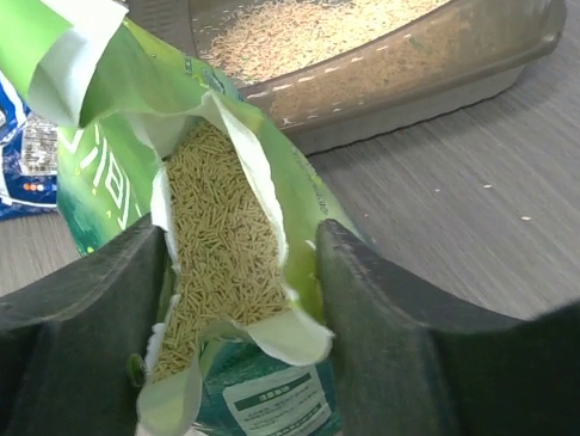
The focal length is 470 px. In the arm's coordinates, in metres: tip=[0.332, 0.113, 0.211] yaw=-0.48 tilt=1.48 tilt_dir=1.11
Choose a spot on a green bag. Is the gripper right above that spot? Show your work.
Green bag: at (229, 392)
Going straight down, the gripper lands at: (300, 363)
Offset right in the image ≈ -0.023 m
Offset up in the image ≈ -0.033 m
Image right, in the arm's axes = (cos(yaw), sin(yaw)) = (cos(-0.48), sin(-0.48)) = (0.887, -0.462)
Image up, in the arm's axes = (-sin(yaw), cos(yaw)) = (0.462, 0.887)
Move = offset right × image right + offset up × image up = -0.023 × (0.887, -0.462) + (-0.033) × (0.462, 0.887) = (-0.036, -0.019) m
Target = tip + move = (0.332, 0.113) + (-0.036, -0.019) = (0.296, 0.094) m
Distance to move = √((-0.036)² + (-0.019)²) = 0.041 m
Lined up (within 0.02 m)? 0.041 ≥ 0.02, so no
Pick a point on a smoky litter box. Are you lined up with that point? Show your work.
Smoky litter box: at (381, 7)
Going straight down, the gripper lands at: (300, 363)
Offset right in the image ≈ 0.101 m
Offset up in the image ≈ 0.330 m
Image right, in the arm's axes = (cos(yaw), sin(yaw)) = (cos(-0.48), sin(-0.48)) = (0.887, -0.462)
Image up, in the arm's axes = (-sin(yaw), cos(yaw)) = (0.462, 0.887)
Move = offset right × image right + offset up × image up = 0.101 × (0.887, -0.462) + 0.330 × (0.462, 0.887) = (0.242, 0.246) m
Target = tip + move = (0.332, 0.113) + (0.242, 0.246) = (0.574, 0.359) m
Distance to move = √(0.242² + 0.246²) = 0.345 m
Lined up (within 0.02 m)? 0.345 ≥ 0.02, so no
